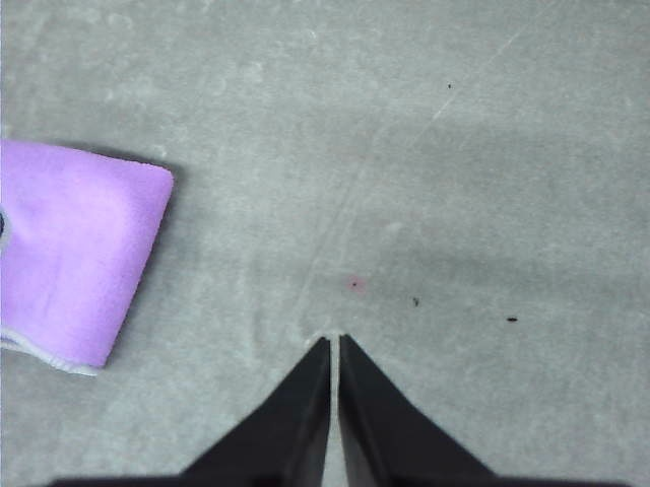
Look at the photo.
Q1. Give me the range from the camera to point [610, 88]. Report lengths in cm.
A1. 28.4 cm

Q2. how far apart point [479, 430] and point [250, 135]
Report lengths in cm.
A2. 22.6 cm

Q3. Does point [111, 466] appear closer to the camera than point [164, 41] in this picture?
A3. Yes

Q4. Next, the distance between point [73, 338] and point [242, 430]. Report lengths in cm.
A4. 24.2 cm

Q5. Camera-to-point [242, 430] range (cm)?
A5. 7.8 cm

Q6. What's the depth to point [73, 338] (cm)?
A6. 27.4 cm

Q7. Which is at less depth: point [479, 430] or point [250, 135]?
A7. Point [479, 430]

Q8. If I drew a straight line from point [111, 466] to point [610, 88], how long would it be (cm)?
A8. 37.3 cm

